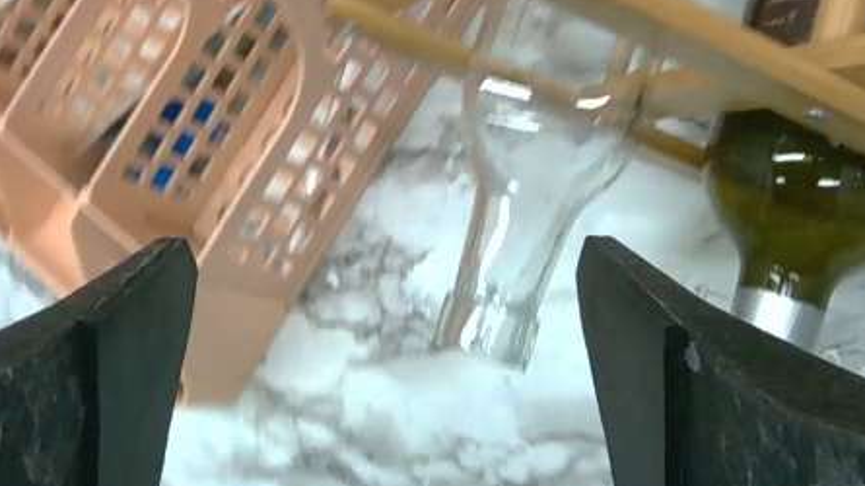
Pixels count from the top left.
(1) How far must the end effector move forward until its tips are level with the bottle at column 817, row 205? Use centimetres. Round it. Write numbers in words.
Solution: Eight centimetres.
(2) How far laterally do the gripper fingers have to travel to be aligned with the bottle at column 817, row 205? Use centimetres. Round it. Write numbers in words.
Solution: Right thirteen centimetres.
